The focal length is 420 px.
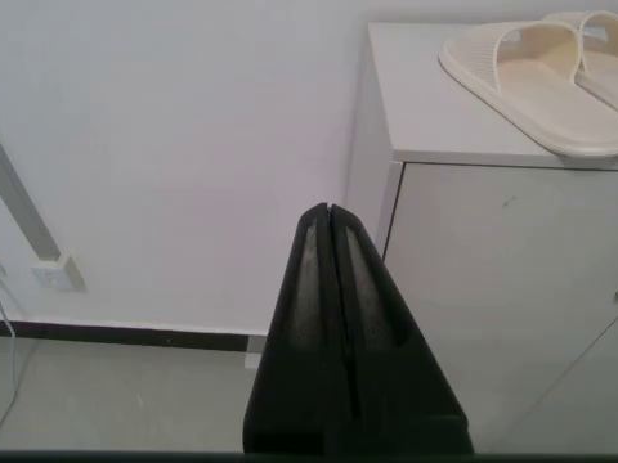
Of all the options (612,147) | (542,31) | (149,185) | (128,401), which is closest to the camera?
(612,147)

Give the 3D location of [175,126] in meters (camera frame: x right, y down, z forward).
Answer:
(-0.160, -0.125, 0.494)

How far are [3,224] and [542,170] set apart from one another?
2.255 feet

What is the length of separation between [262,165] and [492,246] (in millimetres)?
315

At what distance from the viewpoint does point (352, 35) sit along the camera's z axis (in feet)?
1.413

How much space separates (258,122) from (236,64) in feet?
0.227

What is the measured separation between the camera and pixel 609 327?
0.360 m

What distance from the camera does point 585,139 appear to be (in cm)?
23.2

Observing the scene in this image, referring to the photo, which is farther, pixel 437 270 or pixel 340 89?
pixel 340 89

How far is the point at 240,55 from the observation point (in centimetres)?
44.5

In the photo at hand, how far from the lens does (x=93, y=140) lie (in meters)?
0.507

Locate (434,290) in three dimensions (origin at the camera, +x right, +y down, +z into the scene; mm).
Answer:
(95, 45, 322)

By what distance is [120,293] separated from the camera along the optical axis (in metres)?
0.702

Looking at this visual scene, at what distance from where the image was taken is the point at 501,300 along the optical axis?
0.331 metres

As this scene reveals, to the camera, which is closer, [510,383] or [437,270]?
[437,270]

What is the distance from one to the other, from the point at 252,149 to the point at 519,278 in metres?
0.331

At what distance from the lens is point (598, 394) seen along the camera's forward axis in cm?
44.1

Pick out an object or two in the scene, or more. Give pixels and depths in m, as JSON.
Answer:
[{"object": "cabinet", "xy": [528, 257], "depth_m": 0.298}, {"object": "cream slippers", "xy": [565, 77], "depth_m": 0.285}]
